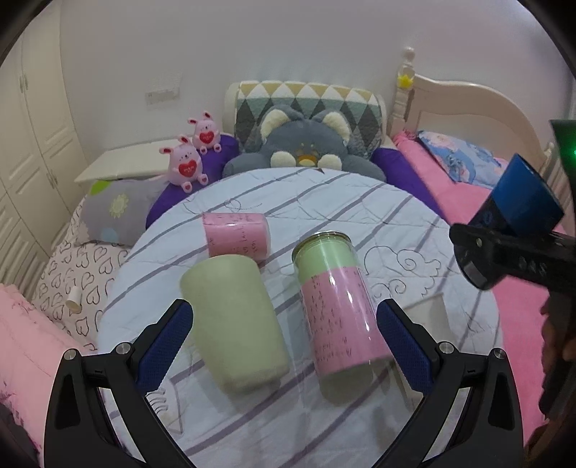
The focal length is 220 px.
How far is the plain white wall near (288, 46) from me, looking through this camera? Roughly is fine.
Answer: ~76 cm
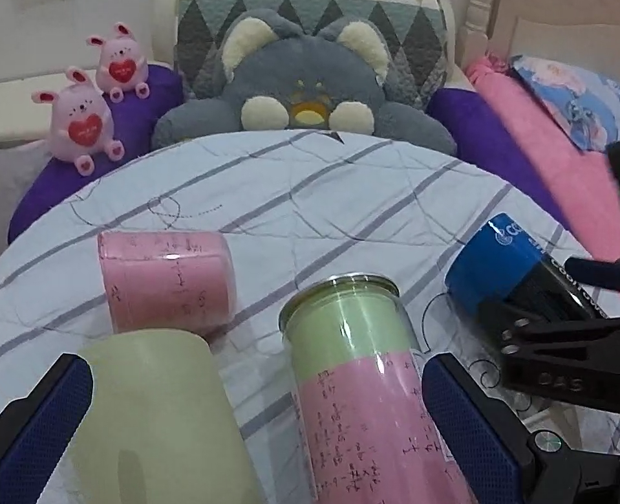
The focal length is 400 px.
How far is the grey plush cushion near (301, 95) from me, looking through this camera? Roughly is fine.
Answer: ~77 cm
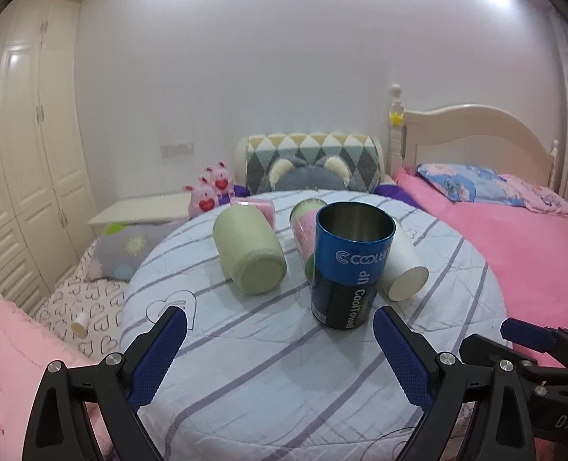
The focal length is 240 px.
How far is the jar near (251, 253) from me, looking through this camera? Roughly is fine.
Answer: ~24 cm
